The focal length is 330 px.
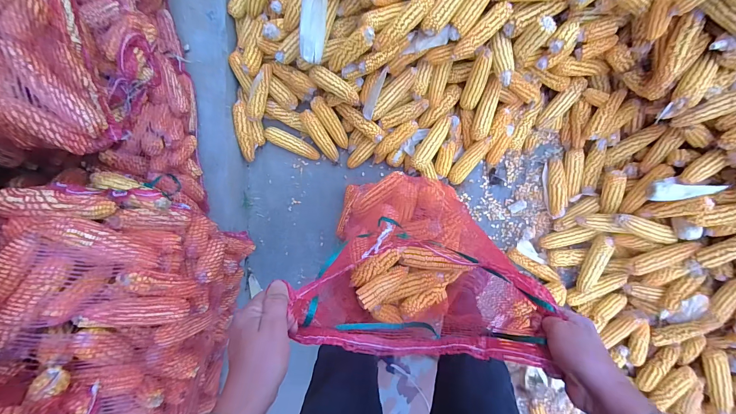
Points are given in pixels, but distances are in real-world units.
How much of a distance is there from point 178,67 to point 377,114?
527 millimetres

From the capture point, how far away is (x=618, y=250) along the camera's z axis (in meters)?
0.98

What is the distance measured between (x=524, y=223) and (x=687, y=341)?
49.2cm

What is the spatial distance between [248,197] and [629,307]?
1184mm

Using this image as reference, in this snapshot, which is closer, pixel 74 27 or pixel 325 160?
pixel 74 27

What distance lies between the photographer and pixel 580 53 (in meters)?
0.78

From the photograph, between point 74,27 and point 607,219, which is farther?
point 607,219

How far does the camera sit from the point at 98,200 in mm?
515

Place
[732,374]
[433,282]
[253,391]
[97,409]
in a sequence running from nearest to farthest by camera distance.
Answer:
[253,391]
[97,409]
[433,282]
[732,374]

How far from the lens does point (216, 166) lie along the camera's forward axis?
95.0 centimetres

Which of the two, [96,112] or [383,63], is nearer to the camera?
[96,112]

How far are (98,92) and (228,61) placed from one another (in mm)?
413

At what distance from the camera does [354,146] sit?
1028 mm

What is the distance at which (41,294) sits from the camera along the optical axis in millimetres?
468

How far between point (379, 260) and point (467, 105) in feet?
1.64

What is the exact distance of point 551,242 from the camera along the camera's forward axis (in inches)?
38.86

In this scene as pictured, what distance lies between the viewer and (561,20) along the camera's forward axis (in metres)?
0.77

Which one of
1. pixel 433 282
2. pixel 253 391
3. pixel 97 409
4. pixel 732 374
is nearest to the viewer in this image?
pixel 253 391

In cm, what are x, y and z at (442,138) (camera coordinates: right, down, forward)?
(21.3, -19.7, 95.4)

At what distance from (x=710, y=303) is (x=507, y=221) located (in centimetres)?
51.7

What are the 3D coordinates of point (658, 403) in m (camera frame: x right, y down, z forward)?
(0.788, 0.532, 0.899)

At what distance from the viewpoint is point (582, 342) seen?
0.34 m

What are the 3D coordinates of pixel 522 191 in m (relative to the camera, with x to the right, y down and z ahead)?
(0.474, -0.048, 1.017)
